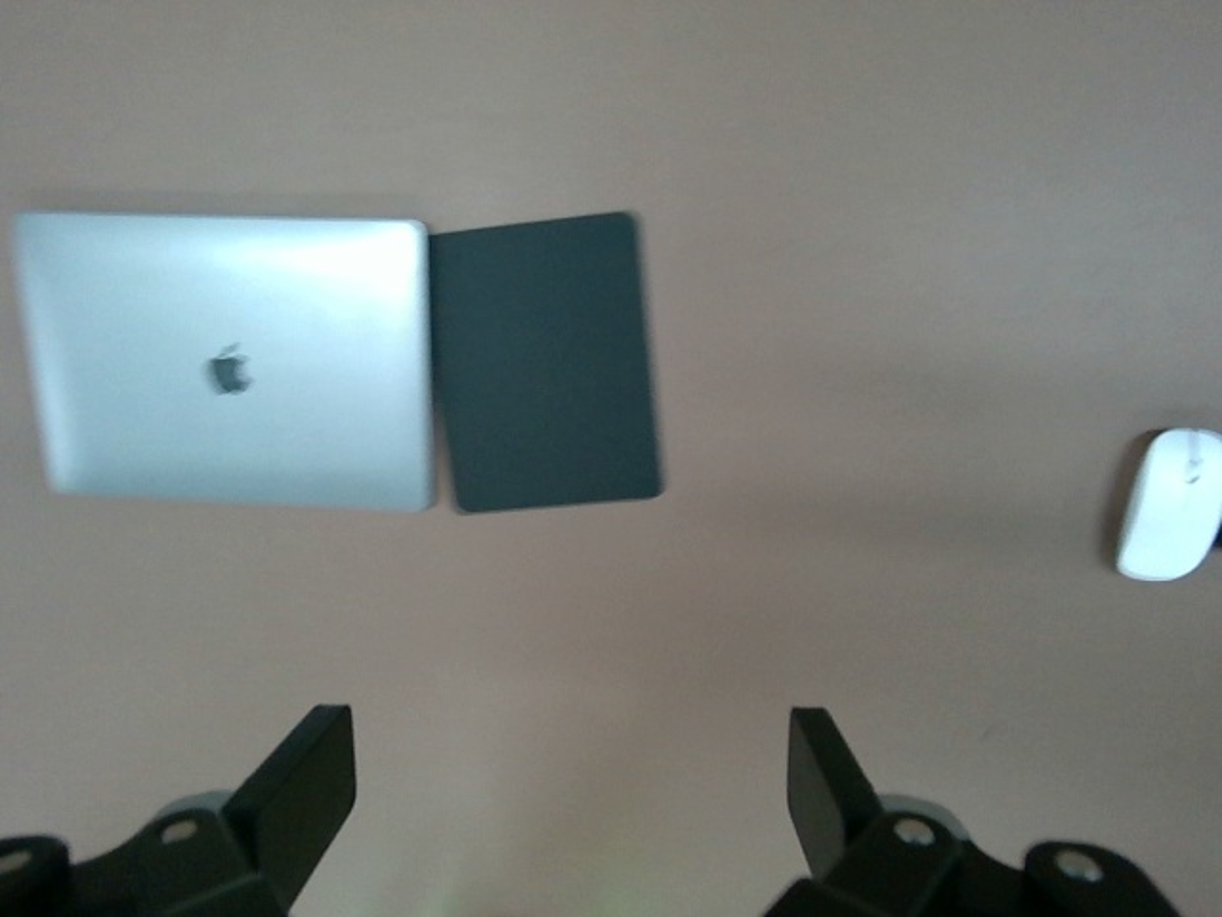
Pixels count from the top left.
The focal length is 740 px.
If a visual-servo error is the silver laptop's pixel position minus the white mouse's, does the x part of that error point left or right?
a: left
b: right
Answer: a
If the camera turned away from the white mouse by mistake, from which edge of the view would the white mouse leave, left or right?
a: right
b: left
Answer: a
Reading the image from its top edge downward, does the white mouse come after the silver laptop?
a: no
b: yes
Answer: b
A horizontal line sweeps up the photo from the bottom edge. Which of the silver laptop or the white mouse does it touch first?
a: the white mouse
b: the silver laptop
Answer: a
